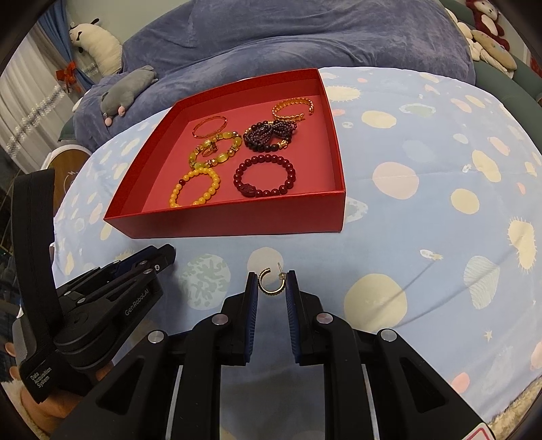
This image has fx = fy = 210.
The blue cloth at pixel x=423, y=203 or point x=180, y=350, which one's closer? Answer in a sentence. -> Of point x=180, y=350 and the blue cloth at pixel x=423, y=203, nearest the camera position is point x=180, y=350.
Point x=97, y=246 or the red tray at pixel x=237, y=223, which one's closer? Answer in a sentence. -> Of the red tray at pixel x=237, y=223 and point x=97, y=246, nearest the camera position is the red tray at pixel x=237, y=223.
Point x=328, y=243 or point x=293, y=291, which one's closer? Answer in a sentence. -> Of point x=293, y=291 and point x=328, y=243, nearest the camera position is point x=293, y=291.
Point x=270, y=154 or point x=257, y=348, which one's closer? Answer in a sentence. -> Of point x=257, y=348 and point x=270, y=154, nearest the camera position is point x=257, y=348.
Say the depth of point x=447, y=286. (in cm) Answer in a sentence. -> In this image, the depth of point x=447, y=286 is roughly 11.2 centimetres.
Measure how far the red tray at pixel x=237, y=223 and the blue cloth at pixel x=423, y=203 are from each other. (in cm) Answer in a sentence. -> Measured in 3D, the distance from the red tray at pixel x=237, y=223 to the blue cloth at pixel x=423, y=203 is 16.2 centimetres.
how far between point x=447, y=286 and point x=257, y=348
(in cm) Answer in a sentence. -> The direct distance between point x=447, y=286 and point x=257, y=348 works out to 14.9 centimetres.
